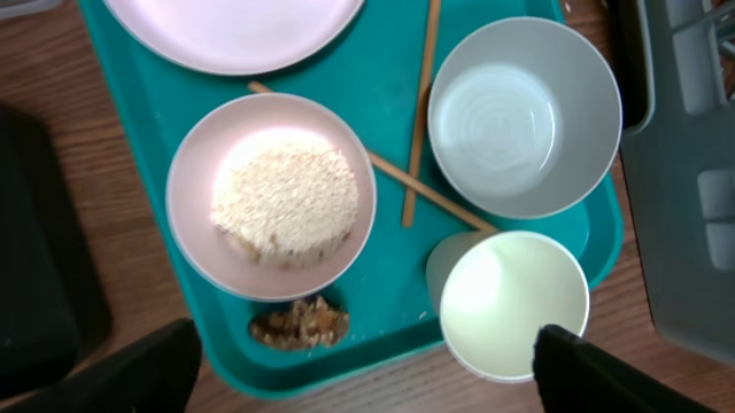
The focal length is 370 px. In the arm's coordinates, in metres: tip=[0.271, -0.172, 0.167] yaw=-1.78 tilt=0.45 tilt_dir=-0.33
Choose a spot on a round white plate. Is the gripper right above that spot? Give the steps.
Round white plate: at (221, 36)
Spot straight below the gripper: (354, 263)
Gap right in the image ~ -0.091 m
Gap up in the image ~ 0.147 m
Image right, in the arm's axes = (cos(yaw), sin(yaw)) = (cos(-1.78), sin(-1.78)) = (-0.208, -0.978)
Image up, in the arm's axes = (-sin(yaw), cos(yaw)) = (0.978, -0.208)
Move = gap right * image right + gap up * image up = -0.091 * (-0.208, -0.978) + 0.147 * (0.978, -0.208) = (0.163, 0.058) m
Goal = tip + move = (0.271, -0.172) + (0.163, 0.058) = (0.434, -0.114) m
Length of the move = sqrt(0.163**2 + 0.058**2) = 0.173 m
Lined up (within 0.02 m)? 0.173 >= 0.02, so no
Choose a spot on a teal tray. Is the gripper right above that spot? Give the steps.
Teal tray: at (358, 78)
Spot straight below the gripper: (354, 263)
Gap right in the image ~ 0.003 m
Gap up in the image ~ 0.122 m
Image right, in the arm's axes = (cos(yaw), sin(yaw)) = (cos(-1.78), sin(-1.78)) = (-0.208, -0.978)
Image up, in the arm's axes = (-sin(yaw), cos(yaw)) = (0.978, -0.208)
Move = gap right * image right + gap up * image up = 0.003 * (-0.208, -0.978) + 0.122 * (0.978, -0.208) = (0.119, -0.028) m
Goal = tip + move = (0.271, -0.172) + (0.119, -0.028) = (0.390, -0.200) m
Length of the move = sqrt(0.119**2 + (-0.028)**2) = 0.122 m
Lined up (within 0.02 m)? 0.122 >= 0.02, so no
